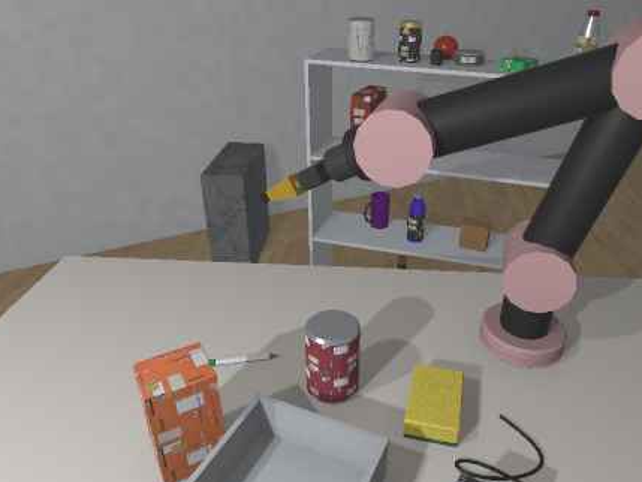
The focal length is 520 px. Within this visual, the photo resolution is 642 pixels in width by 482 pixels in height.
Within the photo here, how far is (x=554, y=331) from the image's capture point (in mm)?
776

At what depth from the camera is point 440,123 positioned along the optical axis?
0.621 metres

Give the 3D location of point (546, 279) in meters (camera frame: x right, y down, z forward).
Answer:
(0.313, 0.053, 0.688)

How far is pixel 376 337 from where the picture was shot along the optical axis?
0.830 m

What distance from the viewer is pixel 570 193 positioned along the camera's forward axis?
0.644 metres

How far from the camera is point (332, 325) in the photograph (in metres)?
0.685

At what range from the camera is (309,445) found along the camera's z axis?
0.640 meters

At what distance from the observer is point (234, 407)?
71.1cm

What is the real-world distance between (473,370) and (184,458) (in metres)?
0.415

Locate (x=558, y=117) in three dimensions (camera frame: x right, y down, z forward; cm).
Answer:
(28.5, -14.8, 59.4)

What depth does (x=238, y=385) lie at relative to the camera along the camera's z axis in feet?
2.453

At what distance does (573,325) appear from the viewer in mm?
842

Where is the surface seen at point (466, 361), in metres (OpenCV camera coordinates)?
(0.224, 0.185, 0.774)

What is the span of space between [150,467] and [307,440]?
0.187m
